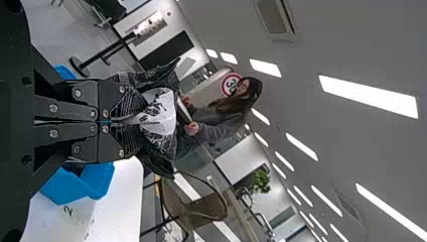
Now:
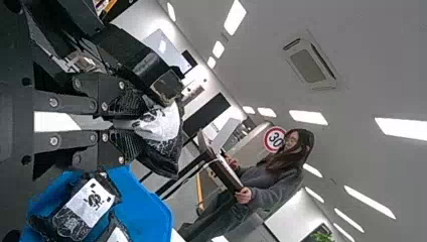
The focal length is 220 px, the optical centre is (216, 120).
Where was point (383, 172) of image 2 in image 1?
[316, 123]
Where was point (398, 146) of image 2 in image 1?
[331, 102]
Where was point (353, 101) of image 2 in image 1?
[306, 58]
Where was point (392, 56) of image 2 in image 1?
[344, 20]
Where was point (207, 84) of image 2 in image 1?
[171, 18]
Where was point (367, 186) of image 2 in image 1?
[302, 134]
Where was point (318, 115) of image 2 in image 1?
[274, 67]
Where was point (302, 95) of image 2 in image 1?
[263, 45]
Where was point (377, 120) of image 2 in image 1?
[320, 78]
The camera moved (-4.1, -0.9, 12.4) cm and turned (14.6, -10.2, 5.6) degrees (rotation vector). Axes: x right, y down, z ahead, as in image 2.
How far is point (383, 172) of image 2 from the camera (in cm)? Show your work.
Match in image 1: (316, 123)
Lens distortion: small
Without the rotation = (316, 123) rotated by (-14.6, 10.2, -5.6) degrees = (375, 171)
Parallax in x = 375 - 383 = -8 px, too small to triangulate
Depth by eye ~ 338.7 cm
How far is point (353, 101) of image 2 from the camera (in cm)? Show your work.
Match in image 1: (306, 58)
Lens distortion: small
Without the rotation = (306, 58) rotated by (-14.6, 10.2, -5.6) degrees = (346, 102)
Parallax in x = 346 - 353 = -7 px, too small to triangulate
Depth by eye ~ 292.3 cm
